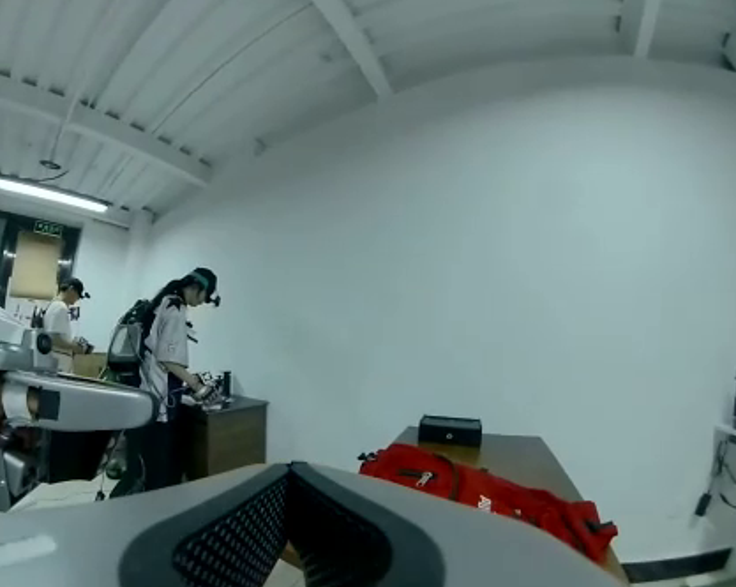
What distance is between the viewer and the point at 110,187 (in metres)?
2.074

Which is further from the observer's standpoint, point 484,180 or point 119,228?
point 119,228

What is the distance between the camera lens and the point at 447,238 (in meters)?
1.322

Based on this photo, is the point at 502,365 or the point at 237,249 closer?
the point at 502,365

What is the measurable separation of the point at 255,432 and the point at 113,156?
110.14 inches

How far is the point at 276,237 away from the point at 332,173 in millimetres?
551

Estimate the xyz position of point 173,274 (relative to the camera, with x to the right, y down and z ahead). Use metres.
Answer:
(-1.884, -0.260, 2.210)

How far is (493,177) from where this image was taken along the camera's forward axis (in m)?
1.296

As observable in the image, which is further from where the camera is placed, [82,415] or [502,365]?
[502,365]

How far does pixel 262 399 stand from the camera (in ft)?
5.044

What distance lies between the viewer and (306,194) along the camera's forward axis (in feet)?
5.615

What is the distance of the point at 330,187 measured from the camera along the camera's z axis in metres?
1.643

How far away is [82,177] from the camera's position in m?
1.776

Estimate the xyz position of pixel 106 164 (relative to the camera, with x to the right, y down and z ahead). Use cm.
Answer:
(-241.8, -143.3, 177.1)

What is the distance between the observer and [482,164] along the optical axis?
1325 mm

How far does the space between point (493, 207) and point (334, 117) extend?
1237mm

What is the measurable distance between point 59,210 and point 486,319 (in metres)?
4.306
